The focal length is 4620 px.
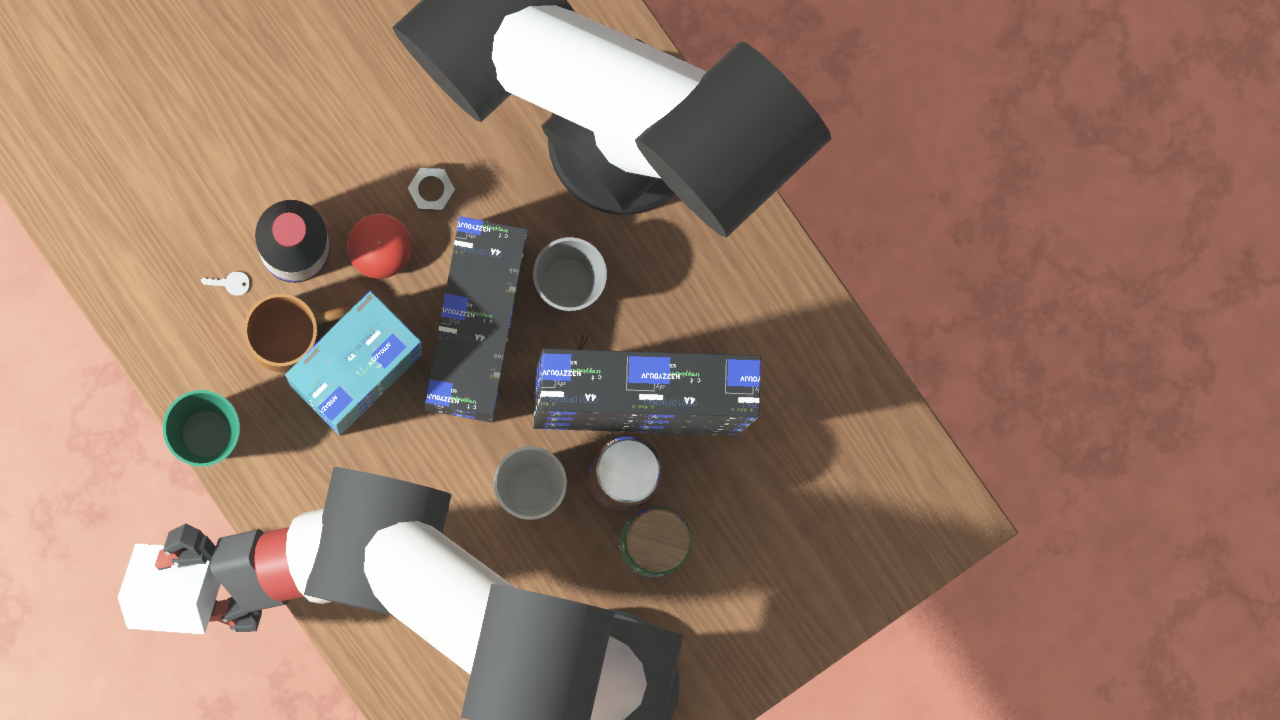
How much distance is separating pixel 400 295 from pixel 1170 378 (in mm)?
1169

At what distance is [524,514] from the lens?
14.010 ft

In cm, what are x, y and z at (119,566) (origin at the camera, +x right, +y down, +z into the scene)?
(-57.6, 22.9, 511.1)

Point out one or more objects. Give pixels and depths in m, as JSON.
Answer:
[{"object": "cup", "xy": [569, 274], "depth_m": 4.355}]

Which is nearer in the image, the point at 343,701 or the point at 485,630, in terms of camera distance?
the point at 485,630

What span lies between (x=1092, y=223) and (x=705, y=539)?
3.297 ft

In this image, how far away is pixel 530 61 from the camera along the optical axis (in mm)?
3839

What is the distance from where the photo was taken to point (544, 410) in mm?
4057

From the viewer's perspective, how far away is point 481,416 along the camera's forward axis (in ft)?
14.033

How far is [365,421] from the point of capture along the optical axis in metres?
4.340

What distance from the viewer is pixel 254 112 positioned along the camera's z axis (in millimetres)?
4356

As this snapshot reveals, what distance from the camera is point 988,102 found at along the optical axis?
519.2 centimetres

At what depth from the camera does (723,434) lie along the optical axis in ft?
14.266

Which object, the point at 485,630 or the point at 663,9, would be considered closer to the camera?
the point at 485,630

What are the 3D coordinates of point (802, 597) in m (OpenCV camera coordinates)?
(0.153, 0.224, 4.347)

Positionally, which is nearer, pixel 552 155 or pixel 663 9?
pixel 552 155

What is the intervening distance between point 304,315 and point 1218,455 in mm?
1284

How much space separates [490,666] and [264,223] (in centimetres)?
55.7
